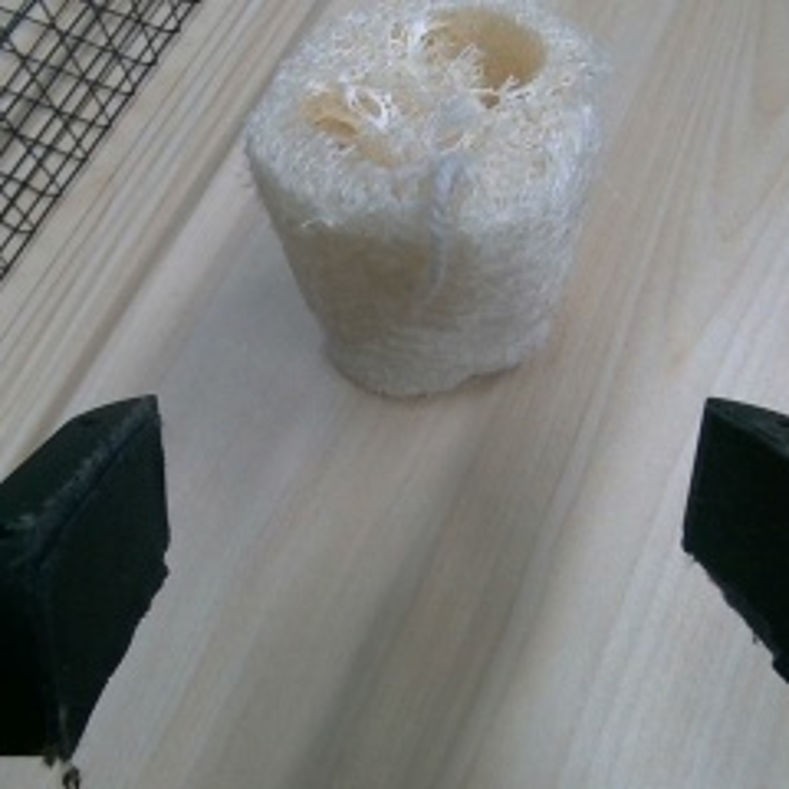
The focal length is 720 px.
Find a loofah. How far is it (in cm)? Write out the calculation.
Location: (425, 116)
Edges: (264, 197), (583, 197)
Size in pixels = 583 - 264 = 319 px
Physical size: about 5.2 cm
Depth = focal length * physical size / size in pixels = 720 * 5.2 / 319 = 11.7 cm
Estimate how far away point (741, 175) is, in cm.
20.1
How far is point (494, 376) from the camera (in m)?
0.187
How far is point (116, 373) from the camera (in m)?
0.192
